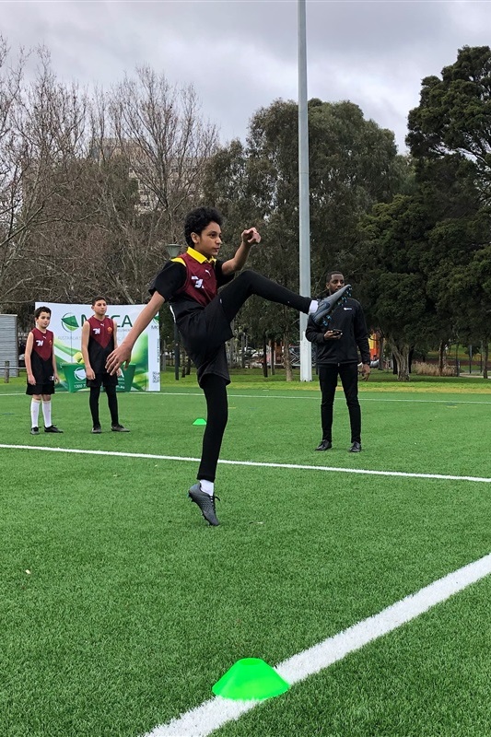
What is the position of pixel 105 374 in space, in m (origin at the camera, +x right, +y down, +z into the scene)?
(-2.09, 0.09, 10.03)

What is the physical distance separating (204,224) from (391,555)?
2.39 meters

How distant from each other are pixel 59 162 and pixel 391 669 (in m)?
29.1

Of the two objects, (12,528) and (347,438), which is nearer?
(12,528)

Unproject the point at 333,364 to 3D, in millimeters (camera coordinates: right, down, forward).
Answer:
(1006, -48, 7734)

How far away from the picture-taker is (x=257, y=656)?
246 cm

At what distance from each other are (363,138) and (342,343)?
1363 inches

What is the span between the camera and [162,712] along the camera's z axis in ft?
6.82

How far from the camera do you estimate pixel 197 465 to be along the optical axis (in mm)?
6766

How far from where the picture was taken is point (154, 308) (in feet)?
14.0

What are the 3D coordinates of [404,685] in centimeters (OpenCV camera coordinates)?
(53, 105, 223)

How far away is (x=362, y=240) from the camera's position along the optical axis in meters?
33.7

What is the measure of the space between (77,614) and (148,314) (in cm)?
194

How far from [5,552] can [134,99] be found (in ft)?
108

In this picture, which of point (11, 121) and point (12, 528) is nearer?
point (12, 528)

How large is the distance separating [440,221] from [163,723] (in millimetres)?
31932

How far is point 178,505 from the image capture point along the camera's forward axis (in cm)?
502

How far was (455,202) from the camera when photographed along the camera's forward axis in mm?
31188

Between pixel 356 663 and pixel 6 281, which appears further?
pixel 6 281

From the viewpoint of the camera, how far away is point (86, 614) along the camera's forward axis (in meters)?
2.88

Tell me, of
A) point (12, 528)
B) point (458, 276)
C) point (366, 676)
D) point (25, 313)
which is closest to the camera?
point (366, 676)

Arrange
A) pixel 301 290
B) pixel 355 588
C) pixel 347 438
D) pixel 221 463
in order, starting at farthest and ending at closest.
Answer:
pixel 301 290
pixel 347 438
pixel 221 463
pixel 355 588

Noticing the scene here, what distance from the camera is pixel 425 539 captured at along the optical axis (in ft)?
13.1
